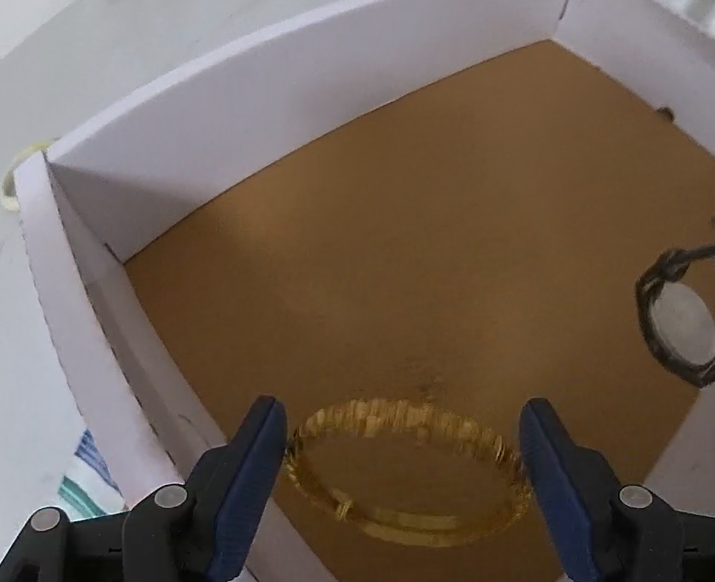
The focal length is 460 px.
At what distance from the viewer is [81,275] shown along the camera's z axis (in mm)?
147

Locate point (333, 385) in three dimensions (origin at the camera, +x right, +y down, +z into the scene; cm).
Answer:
(-1.3, 4.7, 22.5)

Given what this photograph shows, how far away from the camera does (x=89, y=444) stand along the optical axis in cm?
21.4

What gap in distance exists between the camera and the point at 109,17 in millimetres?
483

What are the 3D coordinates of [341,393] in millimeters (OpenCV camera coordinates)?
(-8, 51, 223)

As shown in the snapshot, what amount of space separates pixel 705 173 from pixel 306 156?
33.3 cm

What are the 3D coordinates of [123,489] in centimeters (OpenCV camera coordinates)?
(-6.7, 5.5, 10.9)

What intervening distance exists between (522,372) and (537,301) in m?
0.04

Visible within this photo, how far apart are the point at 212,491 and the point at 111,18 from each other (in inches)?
25.63

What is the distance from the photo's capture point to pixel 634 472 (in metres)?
0.20

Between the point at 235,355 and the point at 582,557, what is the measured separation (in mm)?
200

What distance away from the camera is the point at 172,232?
0.27 m

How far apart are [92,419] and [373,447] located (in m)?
0.13

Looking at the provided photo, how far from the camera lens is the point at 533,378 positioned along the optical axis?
0.733 feet

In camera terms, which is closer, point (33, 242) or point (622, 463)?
point (33, 242)

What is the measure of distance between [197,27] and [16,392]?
0.42m

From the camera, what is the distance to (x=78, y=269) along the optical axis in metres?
0.15

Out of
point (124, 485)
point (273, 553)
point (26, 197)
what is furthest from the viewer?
point (26, 197)

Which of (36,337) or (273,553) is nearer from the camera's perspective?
(273,553)

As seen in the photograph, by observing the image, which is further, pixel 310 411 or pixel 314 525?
pixel 310 411

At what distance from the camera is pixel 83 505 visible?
0.20 m

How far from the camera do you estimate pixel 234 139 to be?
259mm

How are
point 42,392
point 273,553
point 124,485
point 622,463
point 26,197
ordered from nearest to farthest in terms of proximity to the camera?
point 124,485, point 273,553, point 26,197, point 622,463, point 42,392
